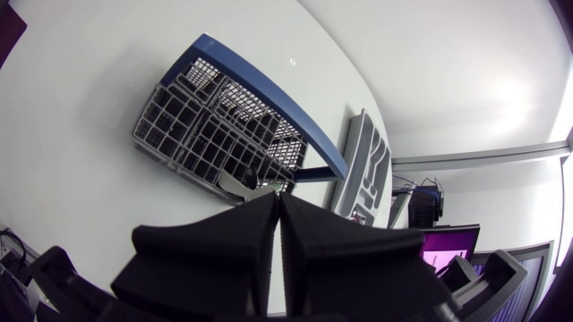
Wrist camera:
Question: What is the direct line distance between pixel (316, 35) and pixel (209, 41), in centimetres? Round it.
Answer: Roughly 58 cm in a straight line.

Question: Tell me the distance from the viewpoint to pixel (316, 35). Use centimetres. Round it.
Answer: Estimated at 60 cm.

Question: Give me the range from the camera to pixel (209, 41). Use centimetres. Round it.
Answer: Estimated at 13 cm.

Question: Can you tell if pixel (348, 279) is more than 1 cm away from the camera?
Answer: Yes.

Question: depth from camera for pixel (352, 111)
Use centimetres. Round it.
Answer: 68 cm from the camera.

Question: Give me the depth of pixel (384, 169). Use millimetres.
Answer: It's roughly 738 mm from the lens.

